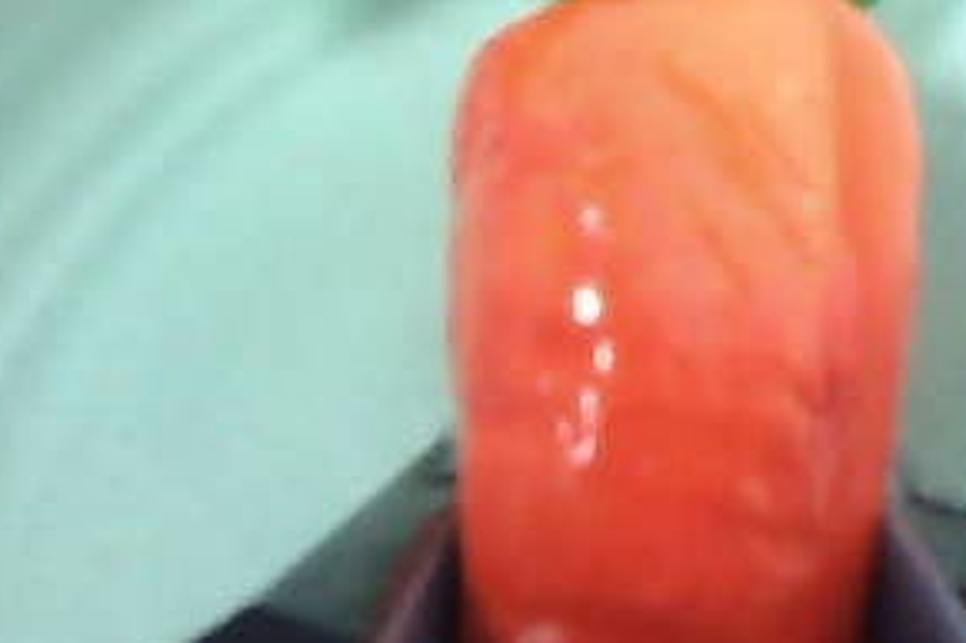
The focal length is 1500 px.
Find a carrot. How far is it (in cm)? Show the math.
Location: (684, 158)
Endpoints: (462, 466), (888, 470)
Span in pixels = sqrt((888 - 462)^2 + (470 - 466)^2) = 426 px
True span ≈ 3.1 cm
Depth = focal length * true span / span in pixels = 1500 * 3.1 / 426 = 10.9 cm
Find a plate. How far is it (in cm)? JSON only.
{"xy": [31, 324], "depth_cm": 16.1}
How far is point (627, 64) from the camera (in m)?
0.11
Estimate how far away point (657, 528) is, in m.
0.10
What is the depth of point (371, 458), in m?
0.15
